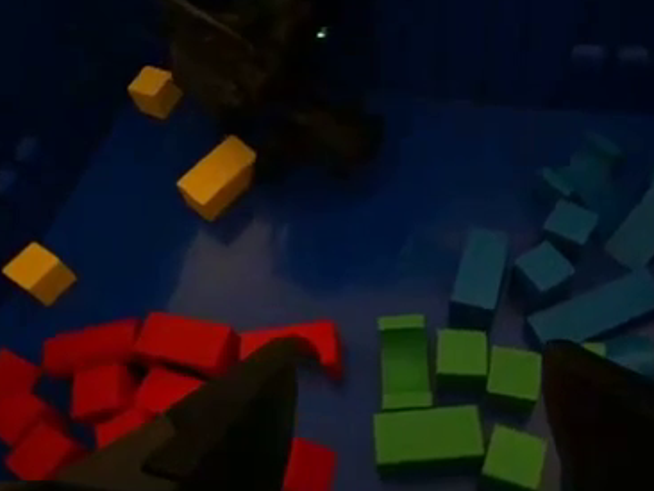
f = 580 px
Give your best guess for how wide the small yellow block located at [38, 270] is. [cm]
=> 4.0 cm
